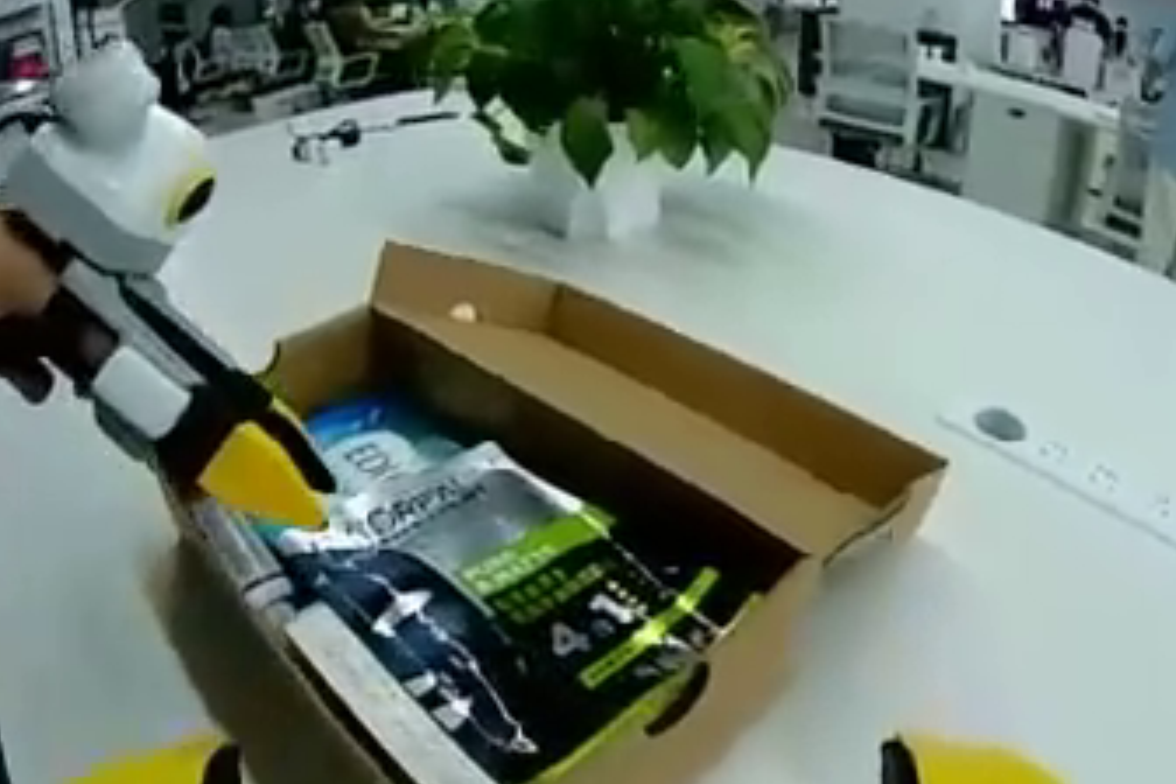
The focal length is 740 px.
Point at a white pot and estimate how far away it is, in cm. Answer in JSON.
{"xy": [579, 211], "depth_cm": 72.8}
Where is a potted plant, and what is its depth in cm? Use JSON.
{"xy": [603, 71], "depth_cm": 60.4}
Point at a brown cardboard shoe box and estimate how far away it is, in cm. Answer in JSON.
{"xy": [736, 425], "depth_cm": 42.7}
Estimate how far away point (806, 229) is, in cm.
77.7
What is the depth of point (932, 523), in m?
0.376
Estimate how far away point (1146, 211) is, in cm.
189.1
